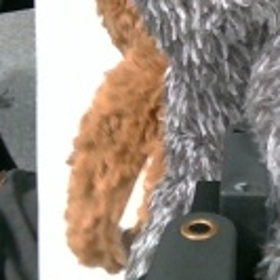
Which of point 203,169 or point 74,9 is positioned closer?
point 203,169

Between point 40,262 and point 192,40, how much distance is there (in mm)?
210

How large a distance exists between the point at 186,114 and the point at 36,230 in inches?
13.61

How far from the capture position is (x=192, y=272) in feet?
0.21

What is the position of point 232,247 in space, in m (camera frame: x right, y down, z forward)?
(0.014, 0.016, 0.066)

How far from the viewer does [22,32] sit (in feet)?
5.53

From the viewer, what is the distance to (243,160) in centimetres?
8.5

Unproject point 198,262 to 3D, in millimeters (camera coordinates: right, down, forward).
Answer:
(8, 17, 65)

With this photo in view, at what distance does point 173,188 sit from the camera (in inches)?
4.21

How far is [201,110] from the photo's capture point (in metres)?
0.11

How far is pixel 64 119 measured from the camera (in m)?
0.35

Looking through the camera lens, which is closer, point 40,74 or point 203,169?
point 203,169

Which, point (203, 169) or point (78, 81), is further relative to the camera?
point (78, 81)

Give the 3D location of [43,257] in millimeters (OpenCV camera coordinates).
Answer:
(-53, 67, 283)

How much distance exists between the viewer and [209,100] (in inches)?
4.29

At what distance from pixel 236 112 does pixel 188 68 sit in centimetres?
1.6

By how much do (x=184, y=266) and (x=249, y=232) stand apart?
1.7cm

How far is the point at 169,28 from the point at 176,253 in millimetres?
61

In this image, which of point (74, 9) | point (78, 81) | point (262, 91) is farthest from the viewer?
point (74, 9)

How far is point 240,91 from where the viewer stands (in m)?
0.10

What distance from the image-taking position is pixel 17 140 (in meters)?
1.37

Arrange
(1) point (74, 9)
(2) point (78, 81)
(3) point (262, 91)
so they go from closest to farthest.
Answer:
1. (3) point (262, 91)
2. (2) point (78, 81)
3. (1) point (74, 9)

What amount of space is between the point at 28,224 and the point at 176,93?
352 mm
